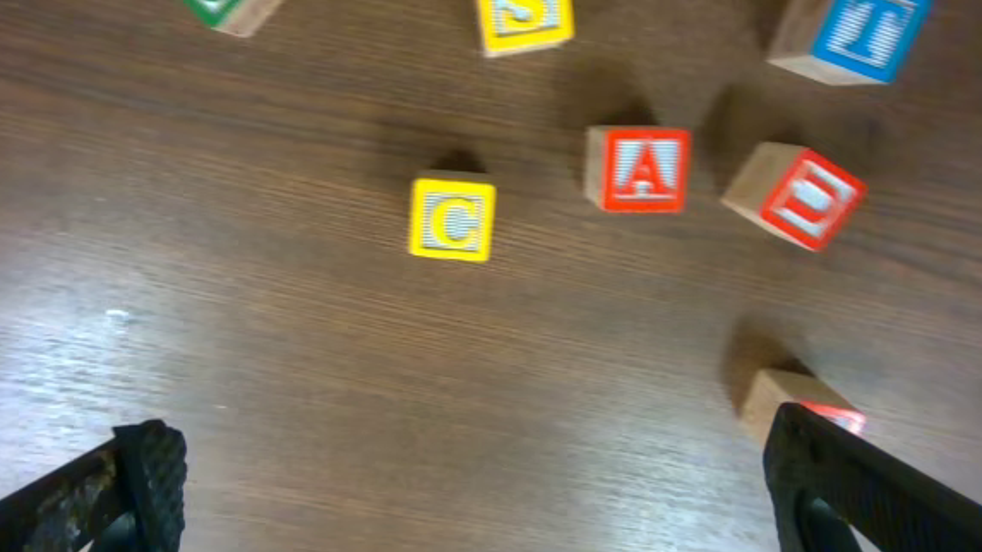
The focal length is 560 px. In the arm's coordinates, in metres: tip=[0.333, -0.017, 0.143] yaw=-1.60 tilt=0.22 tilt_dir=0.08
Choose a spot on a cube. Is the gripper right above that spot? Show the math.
Cube: pixel (856, 12)
Where the gripper would land: (464, 265)
Error right in the image ≈ 0.131 m
Error up in the image ≈ 0.092 m
Image right, in the arm's axes = (cos(yaw), sin(yaw)) = (cos(-1.60), sin(-1.60)) = (-0.029, -1.000)
Image up, in the arm's axes = (-sin(yaw), cos(yaw)) = (1.000, -0.029)
Move = error right × image right + error up × image up = 0.131 × (-0.029, -1.000) + 0.092 × (1.000, -0.029) = (0.088, -0.134) m
Goal = tip + move = (0.333, -0.017) + (0.088, -0.134) = (0.421, -0.151) m
Length of the move = √(0.088² + (-0.134)²) = 0.160 m
Lined up (within 0.02 m)? 0.160 ≥ 0.02, so no
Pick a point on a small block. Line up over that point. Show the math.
Small block: pixel (451, 196)
Where the gripper would land: (464, 265)
Error right in the image ≈ -0.005 m
Error up in the image ≈ 0.027 m
Image right, in the arm's axes = (cos(yaw), sin(yaw)) = (cos(-1.60), sin(-1.60)) = (-0.029, -1.000)
Image up, in the arm's axes = (-sin(yaw), cos(yaw)) = (1.000, -0.029)
Move = error right × image right + error up × image up = -0.005 × (-0.029, -1.000) + 0.027 × (1.000, -0.029) = (0.027, 0.004) m
Goal = tip + move = (0.333, -0.017) + (0.027, 0.004) = (0.360, -0.013) m
Length of the move = √(0.027² + 0.004²) = 0.027 m
Lined up before moving (within 0.02 m)? 0.027 ≥ 0.02, so no
